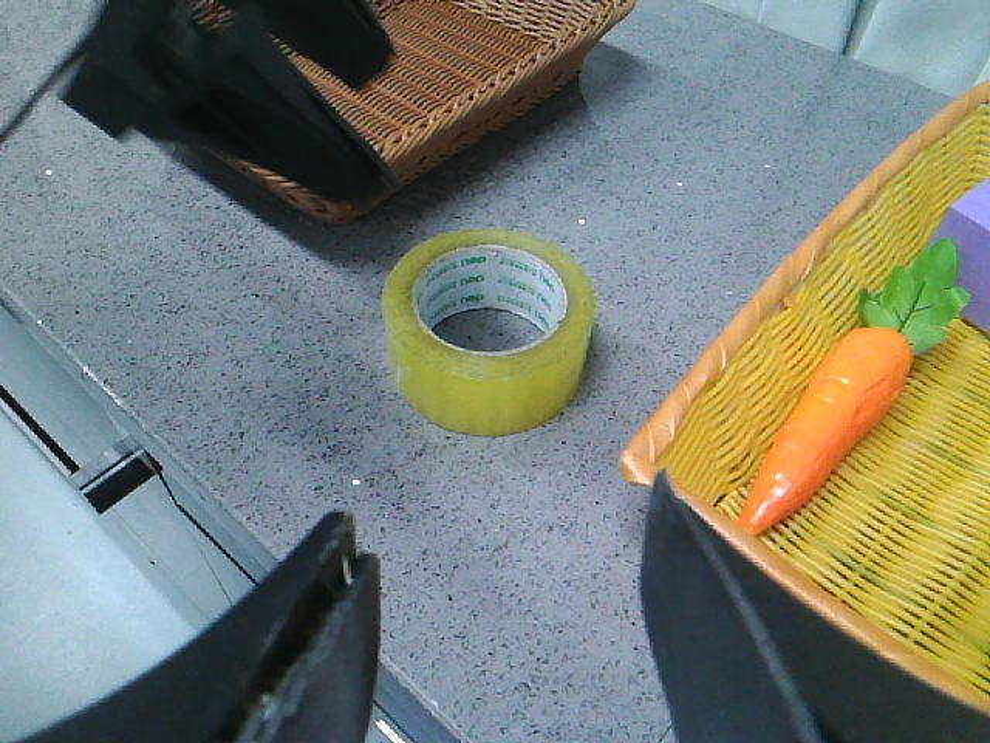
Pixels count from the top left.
Which way would a fan aimed from the tape at (483, 393) at the purple block at (967, 220) push the air, right or left as seen by the camera?
A) right B) left
A
Excluding the object nearer the left edge of the view, which one remains, the purple block at (967, 220) or the tape at (483, 393)?
A) the purple block B) the tape
A
If detections are sorted by top-left-origin y in ascending order, which comes first, the purple block at (967, 220) or the tape at (483, 393)?
A) the tape B) the purple block
B
